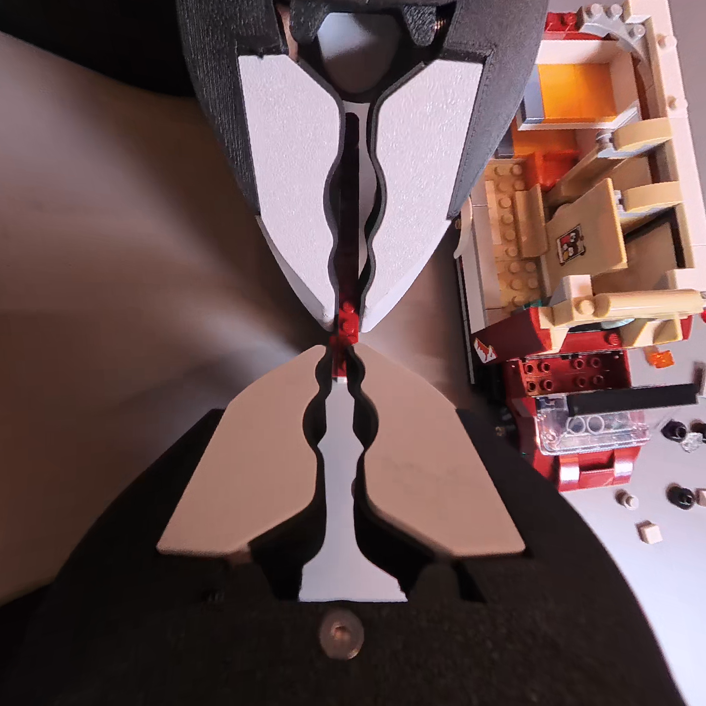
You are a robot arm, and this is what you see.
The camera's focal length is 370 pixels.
I want to know how far point <272, 575> is from the camera.
6.8 centimetres
So how far away from us is point <629, 211> in this picture?
14.3 centimetres
What's the range from the camera to point <157, 495>?
7.0 centimetres
How far off is point <160, 684> from whoever took this picture?
4.2 centimetres
